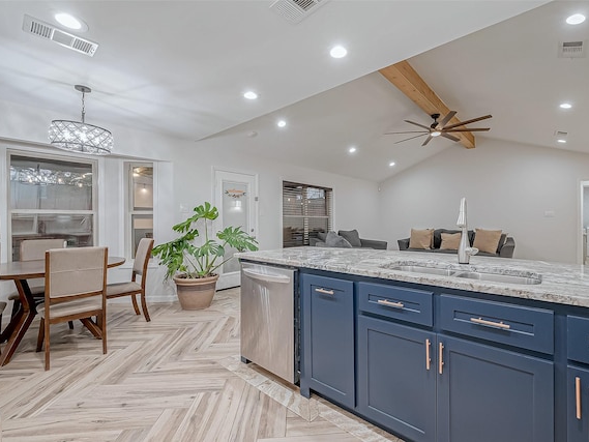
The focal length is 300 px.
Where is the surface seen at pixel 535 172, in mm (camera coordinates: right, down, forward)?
(5291, -1065, 6425)

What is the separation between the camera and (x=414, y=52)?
7.07ft

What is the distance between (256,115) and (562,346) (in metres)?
3.21

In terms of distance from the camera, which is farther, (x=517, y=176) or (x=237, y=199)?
(x=517, y=176)

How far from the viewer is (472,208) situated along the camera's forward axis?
287 inches

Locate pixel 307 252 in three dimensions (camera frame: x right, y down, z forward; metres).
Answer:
(0.12, 0.27, 2.56)

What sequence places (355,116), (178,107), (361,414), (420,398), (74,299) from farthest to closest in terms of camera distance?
(355,116)
(178,107)
(74,299)
(361,414)
(420,398)

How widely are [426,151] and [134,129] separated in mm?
6467

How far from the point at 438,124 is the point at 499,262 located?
336 centimetres

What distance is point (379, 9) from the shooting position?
172 cm

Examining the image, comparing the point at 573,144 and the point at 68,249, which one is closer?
the point at 68,249

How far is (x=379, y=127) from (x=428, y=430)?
4941 mm

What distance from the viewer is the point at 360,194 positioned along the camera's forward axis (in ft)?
26.4

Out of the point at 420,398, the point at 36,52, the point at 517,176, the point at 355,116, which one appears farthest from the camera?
the point at 517,176

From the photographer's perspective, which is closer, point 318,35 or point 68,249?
point 318,35

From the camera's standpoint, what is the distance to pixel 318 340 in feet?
6.25

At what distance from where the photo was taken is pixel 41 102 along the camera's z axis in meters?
3.15

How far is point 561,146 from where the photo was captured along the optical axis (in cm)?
589

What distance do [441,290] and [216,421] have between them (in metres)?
1.50

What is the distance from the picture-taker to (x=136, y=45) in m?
2.09

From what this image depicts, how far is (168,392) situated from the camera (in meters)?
2.09

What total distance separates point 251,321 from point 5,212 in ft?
10.4

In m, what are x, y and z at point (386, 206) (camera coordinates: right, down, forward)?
(2.69, -0.42, 8.64)
